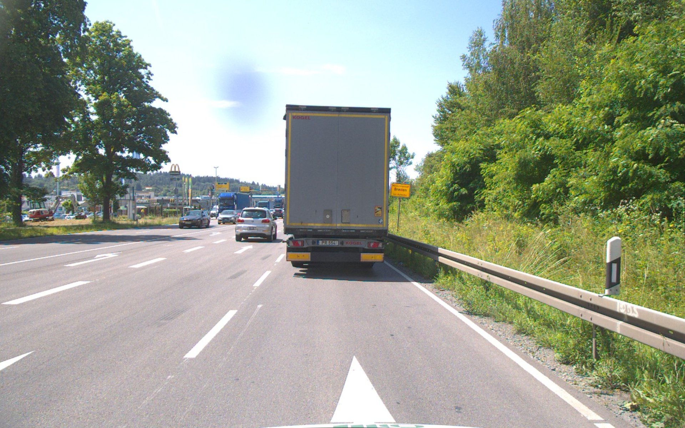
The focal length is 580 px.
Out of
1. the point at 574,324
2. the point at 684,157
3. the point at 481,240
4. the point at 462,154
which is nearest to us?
the point at 574,324

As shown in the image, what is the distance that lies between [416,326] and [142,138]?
163 feet

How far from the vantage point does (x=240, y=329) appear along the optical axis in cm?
757

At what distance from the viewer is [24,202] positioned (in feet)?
160

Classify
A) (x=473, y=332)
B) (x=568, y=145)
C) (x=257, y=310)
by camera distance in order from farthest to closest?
(x=568, y=145)
(x=257, y=310)
(x=473, y=332)

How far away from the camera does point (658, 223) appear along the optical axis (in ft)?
40.9

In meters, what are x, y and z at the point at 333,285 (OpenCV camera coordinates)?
(-0.33, 1.53, 12.40)

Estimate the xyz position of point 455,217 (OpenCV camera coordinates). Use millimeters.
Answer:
(5247, 298, 28135)

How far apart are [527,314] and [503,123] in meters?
25.0

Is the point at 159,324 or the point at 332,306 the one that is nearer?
the point at 159,324

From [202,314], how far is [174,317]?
1.35ft

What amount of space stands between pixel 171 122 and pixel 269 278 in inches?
1753

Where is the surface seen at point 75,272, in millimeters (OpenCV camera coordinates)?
(-6569, 1425, 13854)

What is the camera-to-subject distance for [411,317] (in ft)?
28.4

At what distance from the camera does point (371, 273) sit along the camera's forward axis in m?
14.3

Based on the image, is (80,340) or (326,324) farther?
(326,324)

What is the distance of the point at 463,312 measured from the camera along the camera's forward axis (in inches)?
361

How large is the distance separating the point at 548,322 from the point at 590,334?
107 cm

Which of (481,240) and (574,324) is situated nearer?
(574,324)

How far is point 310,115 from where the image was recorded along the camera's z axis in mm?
13807

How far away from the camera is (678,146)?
12.2 metres

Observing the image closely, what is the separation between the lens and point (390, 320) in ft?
27.8

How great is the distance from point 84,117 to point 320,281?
4871 centimetres
